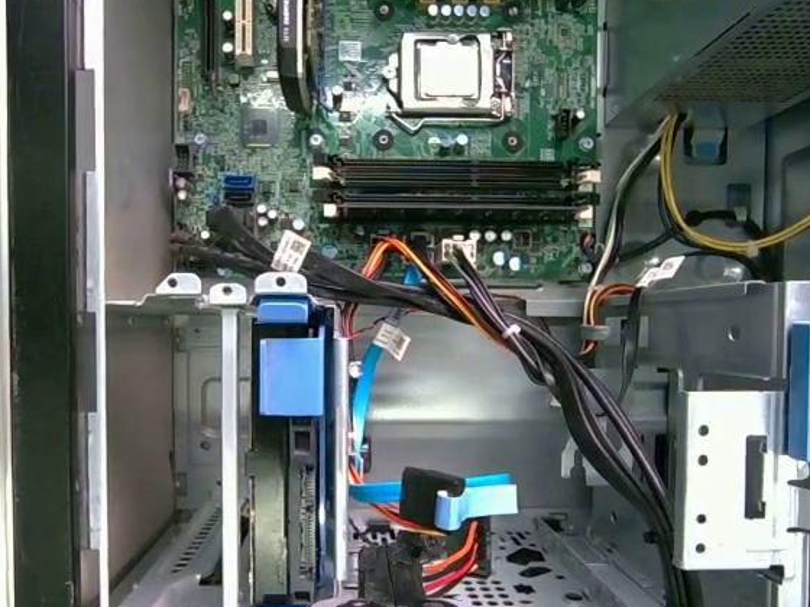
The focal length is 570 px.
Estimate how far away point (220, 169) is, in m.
0.327
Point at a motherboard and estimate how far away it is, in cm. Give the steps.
Position in the image: (428, 119)
Endpoints: (175, 138), (596, 138)
Size in the image = 596 − 175 = 421 px
Physical size ≈ 24.3 cm
Depth = focal length × physical size / size in the image = 570 × 24.3 / 421 = 32.9 cm
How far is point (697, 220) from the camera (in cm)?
33.8
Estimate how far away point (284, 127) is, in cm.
32.7
